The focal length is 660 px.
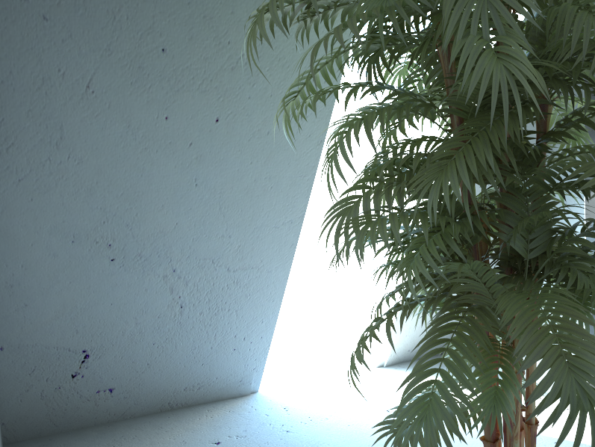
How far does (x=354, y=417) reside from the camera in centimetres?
281

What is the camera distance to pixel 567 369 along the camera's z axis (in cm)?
98

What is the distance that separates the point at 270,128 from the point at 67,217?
2.35ft

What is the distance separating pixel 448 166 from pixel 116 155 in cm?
122

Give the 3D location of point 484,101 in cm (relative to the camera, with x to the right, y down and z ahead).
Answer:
(37, -24, 130)

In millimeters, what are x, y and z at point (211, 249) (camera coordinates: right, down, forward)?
(-320, 96, 2490)

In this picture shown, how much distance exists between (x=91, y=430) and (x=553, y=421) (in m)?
2.37

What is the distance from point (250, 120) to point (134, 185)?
43cm

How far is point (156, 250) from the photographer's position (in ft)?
7.86

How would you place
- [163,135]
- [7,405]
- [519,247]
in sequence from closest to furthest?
[519,247] → [163,135] → [7,405]

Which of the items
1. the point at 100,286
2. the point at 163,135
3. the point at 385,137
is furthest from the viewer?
the point at 100,286

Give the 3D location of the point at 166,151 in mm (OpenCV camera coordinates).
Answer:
(-418, -229, 2137)

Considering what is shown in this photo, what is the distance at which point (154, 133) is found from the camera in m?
2.08

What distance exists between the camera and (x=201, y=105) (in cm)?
207

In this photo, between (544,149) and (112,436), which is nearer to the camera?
(544,149)

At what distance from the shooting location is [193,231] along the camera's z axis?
94.5 inches

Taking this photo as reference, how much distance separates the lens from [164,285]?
8.28 ft

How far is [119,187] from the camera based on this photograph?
2161 millimetres

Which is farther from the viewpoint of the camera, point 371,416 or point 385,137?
point 371,416

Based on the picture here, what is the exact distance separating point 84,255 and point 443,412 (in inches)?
59.3

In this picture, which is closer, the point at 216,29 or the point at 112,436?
the point at 216,29

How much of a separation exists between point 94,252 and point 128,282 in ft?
0.67

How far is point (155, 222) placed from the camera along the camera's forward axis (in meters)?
2.31
